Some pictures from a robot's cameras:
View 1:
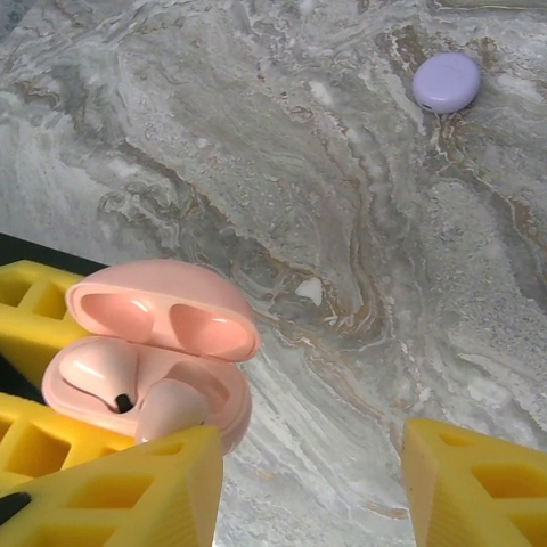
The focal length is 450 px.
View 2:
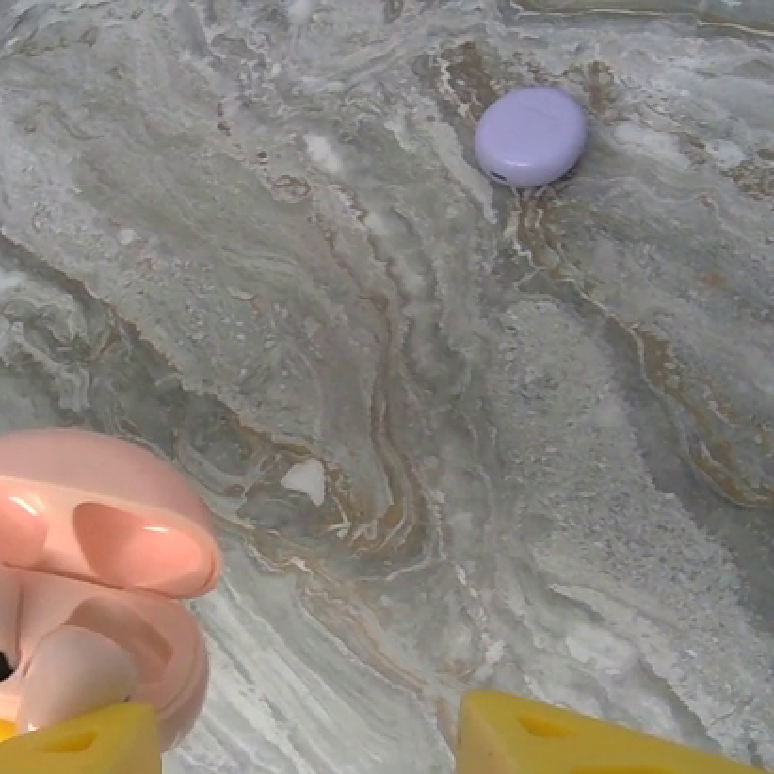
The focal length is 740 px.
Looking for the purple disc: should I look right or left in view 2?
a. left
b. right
b
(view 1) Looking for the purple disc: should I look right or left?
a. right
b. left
a
